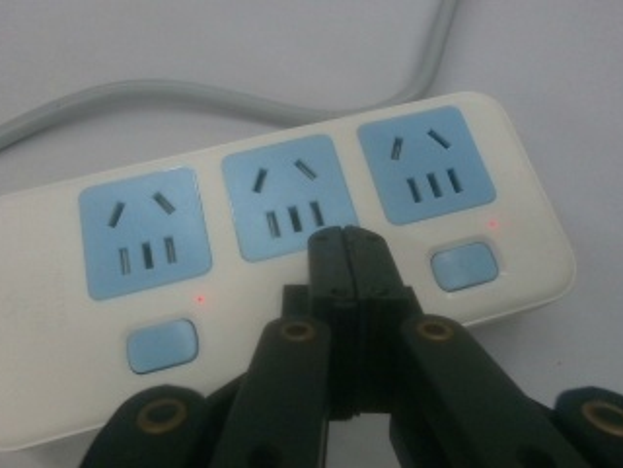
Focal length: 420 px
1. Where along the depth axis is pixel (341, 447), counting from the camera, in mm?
128 mm
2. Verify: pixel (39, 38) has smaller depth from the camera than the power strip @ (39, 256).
No
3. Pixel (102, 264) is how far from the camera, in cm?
11.4 cm
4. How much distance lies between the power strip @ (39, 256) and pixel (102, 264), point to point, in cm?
1.8 cm
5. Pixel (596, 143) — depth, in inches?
6.4 in
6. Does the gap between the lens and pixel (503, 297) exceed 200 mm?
No
